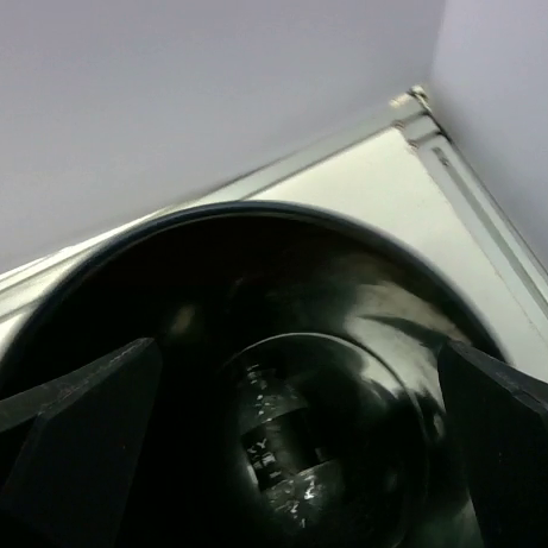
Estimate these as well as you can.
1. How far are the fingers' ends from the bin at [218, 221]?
Around 9.5 centimeters to the bin at [218, 221].
